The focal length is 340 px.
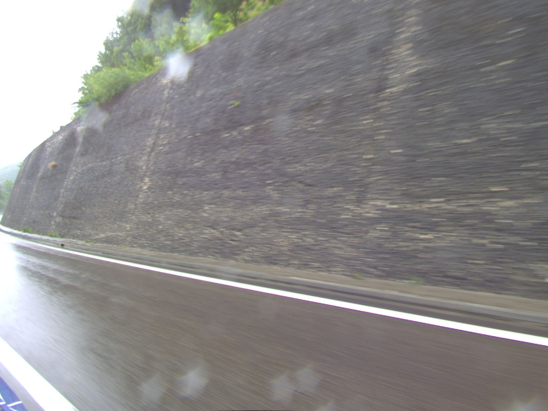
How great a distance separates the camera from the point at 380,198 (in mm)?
7075

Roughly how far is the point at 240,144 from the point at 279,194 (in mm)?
2411

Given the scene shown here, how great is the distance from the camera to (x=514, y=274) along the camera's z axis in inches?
213

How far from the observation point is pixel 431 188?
6494mm

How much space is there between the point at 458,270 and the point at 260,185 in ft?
16.7

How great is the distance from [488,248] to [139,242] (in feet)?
35.5

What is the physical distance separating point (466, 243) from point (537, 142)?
1876mm

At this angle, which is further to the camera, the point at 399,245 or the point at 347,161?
the point at 347,161

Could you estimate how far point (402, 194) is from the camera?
6771 millimetres

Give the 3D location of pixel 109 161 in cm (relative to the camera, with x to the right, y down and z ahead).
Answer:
(-821, -214, 1663)

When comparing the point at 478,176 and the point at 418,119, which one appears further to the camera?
the point at 418,119

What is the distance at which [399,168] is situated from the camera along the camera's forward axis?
7046 millimetres

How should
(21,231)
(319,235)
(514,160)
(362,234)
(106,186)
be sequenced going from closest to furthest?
(514,160) < (362,234) < (319,235) < (106,186) < (21,231)

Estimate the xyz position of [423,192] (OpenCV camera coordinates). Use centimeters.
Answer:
(280, -23, 657)

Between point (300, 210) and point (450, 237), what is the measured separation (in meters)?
3.30

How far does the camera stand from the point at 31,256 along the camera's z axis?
11.8 meters

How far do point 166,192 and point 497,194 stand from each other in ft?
32.4

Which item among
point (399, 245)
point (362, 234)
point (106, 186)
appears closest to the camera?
point (399, 245)

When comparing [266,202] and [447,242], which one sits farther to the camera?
[266,202]

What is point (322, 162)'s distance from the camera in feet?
27.0

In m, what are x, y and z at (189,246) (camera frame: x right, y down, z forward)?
(-2.60, 1.23, 10.44)

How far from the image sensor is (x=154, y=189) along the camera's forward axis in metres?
12.9

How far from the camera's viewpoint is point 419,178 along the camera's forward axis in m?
6.69
